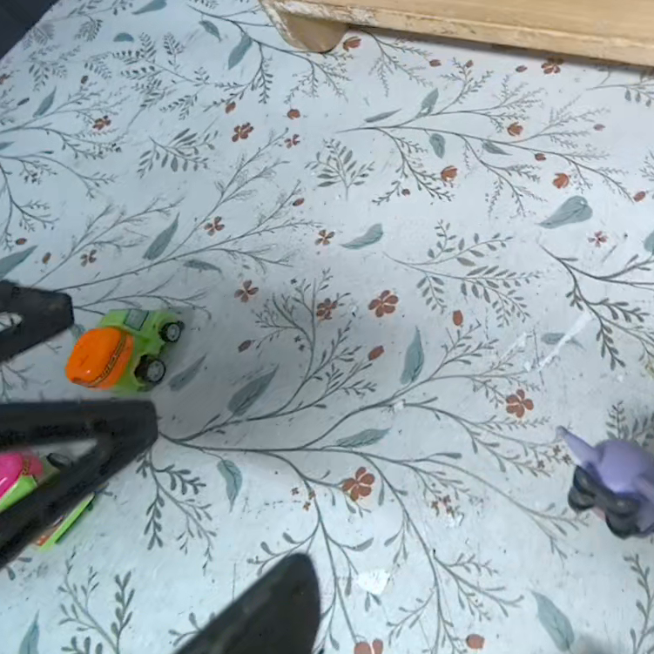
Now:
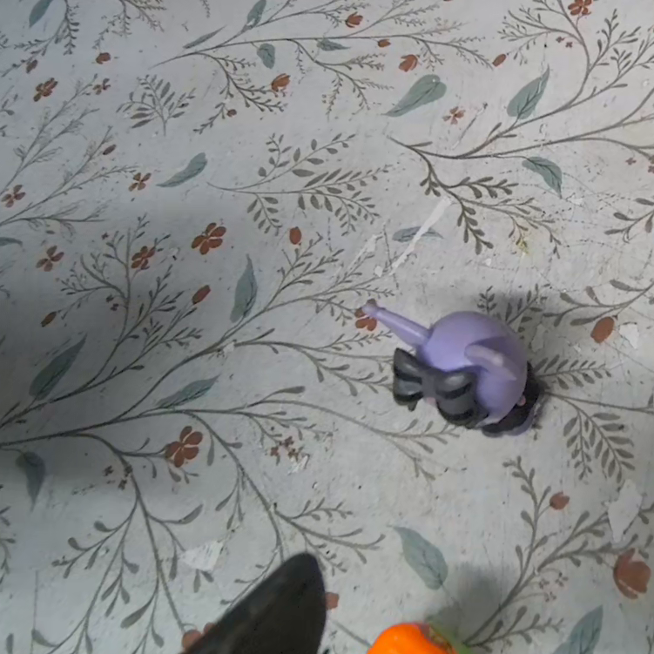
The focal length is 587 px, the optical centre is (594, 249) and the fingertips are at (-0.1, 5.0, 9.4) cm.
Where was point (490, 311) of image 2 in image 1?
[620, 423]
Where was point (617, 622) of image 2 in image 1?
out of view
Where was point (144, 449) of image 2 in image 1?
[325, 479]
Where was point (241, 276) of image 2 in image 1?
[410, 344]
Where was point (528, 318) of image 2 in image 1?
[651, 436]
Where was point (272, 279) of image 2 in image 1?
[436, 353]
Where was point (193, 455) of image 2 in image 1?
[367, 493]
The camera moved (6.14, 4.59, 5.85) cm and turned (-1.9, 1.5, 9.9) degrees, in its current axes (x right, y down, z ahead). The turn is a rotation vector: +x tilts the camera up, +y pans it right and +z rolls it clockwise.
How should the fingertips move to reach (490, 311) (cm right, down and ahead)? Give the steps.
Match in image 1: (620, 423)
Lens distortion: small
Corrected for the turn = (620, 423) rotated by (1.9, -1.5, -9.9) degrees = (632, 396)
Parallax in x = 632 - 490 = 142 px
Pixels from centre = 632 - 594 = 38 px
Depth = (focal length * move right - pixels from centre * move ahead) / parallax = (587 * 6.14 - 38 * 5.85) / 142 = (3604.18 - 222.3) / 142 = 3381.88 / 142 = 23.8 cm
Right of the camera = (x - centre x) * depth / focal length = (490 - 594) * 23.8 / 587 = -4.2 cm
Down from the camera = (y - centre y) * depth / focal length = (311 - 249) * 23.8 / 587 = 2.5 cm
Offset = (right, down, depth) - fingertips = (-4.2, 2.5, 23.8) - (-0.1, 5.0, 9.4) = (-4.1, -2.5, 14.4) cm
Between the fingers? no
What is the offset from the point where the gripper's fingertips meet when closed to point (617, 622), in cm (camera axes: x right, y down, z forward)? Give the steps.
Match in image 1: out of view, so can't triangulate
Depth: about 18.5 cm
Right of the camera: about 0.8 cm
Down from the camera: about 11.0 cm
Offset = (right, down, depth) - fingertips = (0.8, 11.0, 18.5) - (-0.1, 5.0, 9.4) = (0.9, 6.0, 9.1) cm
Between the fingers? no
